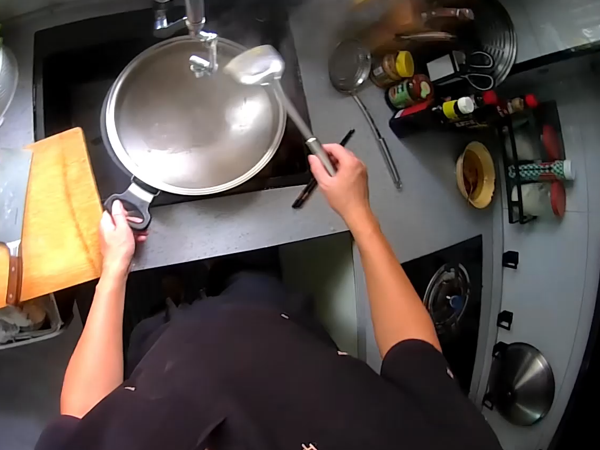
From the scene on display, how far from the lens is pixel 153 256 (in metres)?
0.598

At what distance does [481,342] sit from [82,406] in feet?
4.185

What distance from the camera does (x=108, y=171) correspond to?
28.88 inches

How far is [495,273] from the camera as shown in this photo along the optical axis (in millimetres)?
1055

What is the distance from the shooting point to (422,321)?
0.437 m

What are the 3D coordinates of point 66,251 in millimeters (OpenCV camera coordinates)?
(-446, 53, 512)

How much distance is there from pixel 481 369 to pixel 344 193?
1.099 meters

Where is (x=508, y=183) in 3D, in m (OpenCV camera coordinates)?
(0.661, -0.124, 0.868)

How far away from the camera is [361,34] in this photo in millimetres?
674

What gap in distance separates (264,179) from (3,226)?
1.828ft

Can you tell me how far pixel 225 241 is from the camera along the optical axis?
0.654 metres

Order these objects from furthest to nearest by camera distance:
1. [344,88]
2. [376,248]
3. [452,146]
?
[452,146] > [344,88] > [376,248]

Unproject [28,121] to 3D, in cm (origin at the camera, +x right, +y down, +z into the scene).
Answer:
(-54.0, -21.7, 47.0)

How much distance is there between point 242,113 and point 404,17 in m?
0.438

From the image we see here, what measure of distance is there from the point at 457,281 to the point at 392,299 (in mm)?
575

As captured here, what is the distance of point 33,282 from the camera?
1.589ft

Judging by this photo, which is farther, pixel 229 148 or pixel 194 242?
pixel 229 148

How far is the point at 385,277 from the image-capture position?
0.460m

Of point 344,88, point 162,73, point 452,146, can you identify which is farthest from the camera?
point 452,146

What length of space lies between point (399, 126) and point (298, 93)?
11.19 inches

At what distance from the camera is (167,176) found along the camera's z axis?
591 mm

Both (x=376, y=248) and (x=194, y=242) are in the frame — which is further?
(x=194, y=242)

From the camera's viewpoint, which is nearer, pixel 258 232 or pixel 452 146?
pixel 258 232
